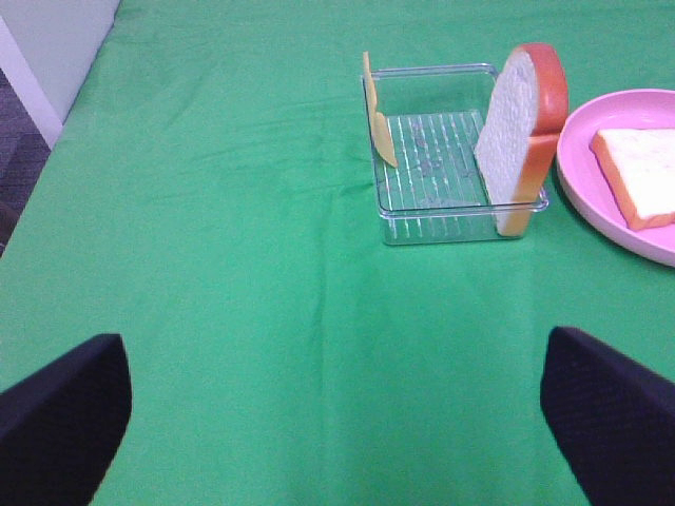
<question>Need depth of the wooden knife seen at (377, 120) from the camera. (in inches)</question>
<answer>18.8 in</answer>
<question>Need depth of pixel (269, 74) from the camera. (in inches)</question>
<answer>24.0 in</answer>
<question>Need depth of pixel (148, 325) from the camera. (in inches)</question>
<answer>16.0 in</answer>
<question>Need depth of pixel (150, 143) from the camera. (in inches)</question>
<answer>21.2 in</answer>
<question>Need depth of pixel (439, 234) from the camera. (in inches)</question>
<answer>17.7 in</answer>
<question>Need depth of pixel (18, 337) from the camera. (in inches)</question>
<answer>15.8 in</answer>
